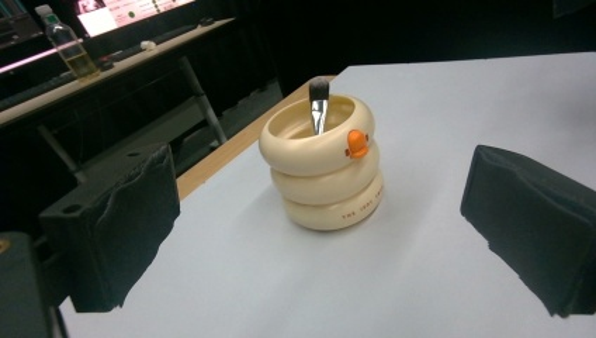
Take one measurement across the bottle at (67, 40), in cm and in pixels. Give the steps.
Actual size ≈ 7.4 cm
Endpoints: (57, 48), (75, 35)
Size in the image = √((75 − 57)² + (48 − 35)²) = 22 px
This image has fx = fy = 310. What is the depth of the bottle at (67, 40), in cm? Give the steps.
Depth = focal length × actual size / size in the image = 310 × 7.4 / 22 = 104.3 cm
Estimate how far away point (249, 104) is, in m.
2.604
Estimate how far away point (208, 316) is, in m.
0.245
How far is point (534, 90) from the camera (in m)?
0.380
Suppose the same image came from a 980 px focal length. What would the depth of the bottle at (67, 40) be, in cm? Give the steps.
Depth = focal length × actual size / size in the image = 980 × 7.4 / 22 = 329.6 cm
